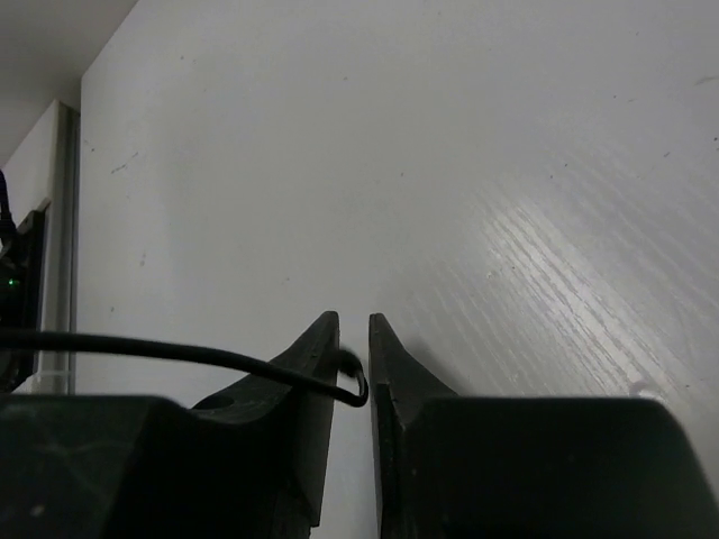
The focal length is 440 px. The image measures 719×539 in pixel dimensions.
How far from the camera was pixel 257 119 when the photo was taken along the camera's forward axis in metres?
0.267

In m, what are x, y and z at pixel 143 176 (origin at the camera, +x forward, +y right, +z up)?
(0.337, -0.174, 0.069)

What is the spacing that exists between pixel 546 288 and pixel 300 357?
8.0 cm

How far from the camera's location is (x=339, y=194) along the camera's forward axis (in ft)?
0.669

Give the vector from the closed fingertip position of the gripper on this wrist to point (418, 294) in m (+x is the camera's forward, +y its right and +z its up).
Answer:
(0.013, 0.024, 0.009)

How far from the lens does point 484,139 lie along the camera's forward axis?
168 mm

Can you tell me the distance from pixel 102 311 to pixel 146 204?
0.265 ft

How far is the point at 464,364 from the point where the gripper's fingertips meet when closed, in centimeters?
3.9

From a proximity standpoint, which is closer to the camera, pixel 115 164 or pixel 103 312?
pixel 103 312

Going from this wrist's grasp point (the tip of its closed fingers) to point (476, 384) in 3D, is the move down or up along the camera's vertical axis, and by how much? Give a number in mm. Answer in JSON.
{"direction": "down", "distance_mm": 18}

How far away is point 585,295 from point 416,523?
10.4cm

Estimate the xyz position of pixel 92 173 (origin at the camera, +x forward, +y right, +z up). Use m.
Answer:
(0.406, -0.257, 0.086)

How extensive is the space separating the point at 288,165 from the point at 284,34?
0.110m

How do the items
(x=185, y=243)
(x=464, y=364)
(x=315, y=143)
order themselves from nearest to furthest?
(x=464, y=364)
(x=315, y=143)
(x=185, y=243)

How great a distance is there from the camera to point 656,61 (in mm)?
140

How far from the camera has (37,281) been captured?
386 millimetres

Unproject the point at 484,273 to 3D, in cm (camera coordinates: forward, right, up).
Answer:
(15.0, 3.9, -0.2)

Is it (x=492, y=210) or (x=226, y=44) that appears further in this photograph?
(x=226, y=44)

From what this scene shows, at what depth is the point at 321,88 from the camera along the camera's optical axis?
0.240 m

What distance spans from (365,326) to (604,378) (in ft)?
0.275

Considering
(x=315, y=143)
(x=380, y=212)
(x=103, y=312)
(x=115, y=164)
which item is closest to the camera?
(x=380, y=212)

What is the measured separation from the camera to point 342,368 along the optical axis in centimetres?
17.2

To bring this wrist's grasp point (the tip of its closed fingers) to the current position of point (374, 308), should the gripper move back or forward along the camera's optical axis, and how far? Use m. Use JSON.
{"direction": "forward", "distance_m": 0.022}

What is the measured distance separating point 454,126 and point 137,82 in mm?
369

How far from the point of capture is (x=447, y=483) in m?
0.030

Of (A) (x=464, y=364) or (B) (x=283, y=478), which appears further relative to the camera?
(A) (x=464, y=364)

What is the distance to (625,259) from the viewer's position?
12.6 centimetres
